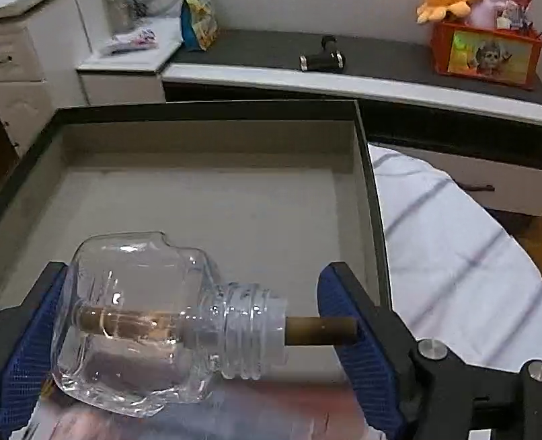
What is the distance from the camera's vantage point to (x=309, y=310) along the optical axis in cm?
26.6

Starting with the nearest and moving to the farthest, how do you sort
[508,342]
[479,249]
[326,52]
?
1. [508,342]
2. [479,249]
3. [326,52]

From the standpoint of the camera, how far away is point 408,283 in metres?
0.277

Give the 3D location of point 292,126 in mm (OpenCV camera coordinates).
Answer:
(19, -79, 351)

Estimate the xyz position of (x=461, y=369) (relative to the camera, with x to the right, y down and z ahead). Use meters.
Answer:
(0.040, 0.031, 0.075)

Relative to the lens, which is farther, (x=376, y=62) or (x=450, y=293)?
(x=376, y=62)

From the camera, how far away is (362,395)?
0.088 metres

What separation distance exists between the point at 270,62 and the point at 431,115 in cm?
48.5

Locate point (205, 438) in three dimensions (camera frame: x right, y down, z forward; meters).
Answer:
(-0.026, 0.102, 0.172)

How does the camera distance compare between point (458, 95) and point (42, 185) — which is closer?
point (42, 185)

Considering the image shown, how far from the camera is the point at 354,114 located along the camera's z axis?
336 millimetres

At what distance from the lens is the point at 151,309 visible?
0.101 meters

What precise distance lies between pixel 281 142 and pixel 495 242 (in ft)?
0.662

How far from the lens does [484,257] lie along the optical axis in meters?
0.285

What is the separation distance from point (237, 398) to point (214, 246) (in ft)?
0.468

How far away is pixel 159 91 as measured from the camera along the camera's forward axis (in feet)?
3.801

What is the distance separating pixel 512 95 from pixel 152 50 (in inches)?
43.01

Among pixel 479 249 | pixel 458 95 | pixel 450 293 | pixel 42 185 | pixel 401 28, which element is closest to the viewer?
pixel 450 293

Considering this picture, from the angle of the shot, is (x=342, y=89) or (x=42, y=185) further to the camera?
(x=342, y=89)

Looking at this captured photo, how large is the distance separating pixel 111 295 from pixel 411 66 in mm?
1194

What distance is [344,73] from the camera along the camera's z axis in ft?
3.557

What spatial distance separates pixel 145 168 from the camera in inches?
14.35

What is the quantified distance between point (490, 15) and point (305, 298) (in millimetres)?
1079
